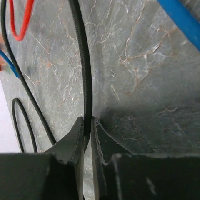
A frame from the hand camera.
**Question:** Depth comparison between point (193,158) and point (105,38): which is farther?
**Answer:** point (105,38)

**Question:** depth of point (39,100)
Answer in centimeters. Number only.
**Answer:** 27.5

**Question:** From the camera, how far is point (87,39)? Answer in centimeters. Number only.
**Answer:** 13.8

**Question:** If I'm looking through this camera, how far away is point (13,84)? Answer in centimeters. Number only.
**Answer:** 42.6

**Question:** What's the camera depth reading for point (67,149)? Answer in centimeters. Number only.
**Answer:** 8.2

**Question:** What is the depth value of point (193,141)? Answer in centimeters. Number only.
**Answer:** 8.6

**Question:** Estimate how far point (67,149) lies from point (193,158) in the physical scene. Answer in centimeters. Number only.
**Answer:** 5.8

